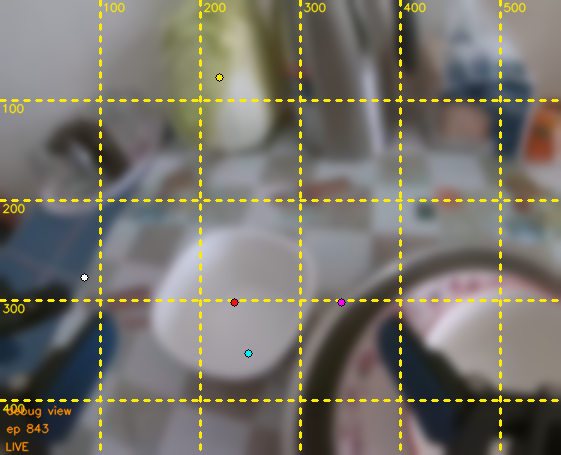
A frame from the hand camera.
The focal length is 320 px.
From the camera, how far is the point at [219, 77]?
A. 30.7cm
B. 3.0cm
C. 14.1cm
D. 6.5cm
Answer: A
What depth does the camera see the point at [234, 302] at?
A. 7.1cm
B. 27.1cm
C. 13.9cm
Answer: B
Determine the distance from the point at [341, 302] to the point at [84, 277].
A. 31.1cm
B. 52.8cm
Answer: A
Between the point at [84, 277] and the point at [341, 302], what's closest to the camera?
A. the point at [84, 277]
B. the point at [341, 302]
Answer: B
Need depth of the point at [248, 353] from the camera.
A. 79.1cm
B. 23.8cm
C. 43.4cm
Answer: B
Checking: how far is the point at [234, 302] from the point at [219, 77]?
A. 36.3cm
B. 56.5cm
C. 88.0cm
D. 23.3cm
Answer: D
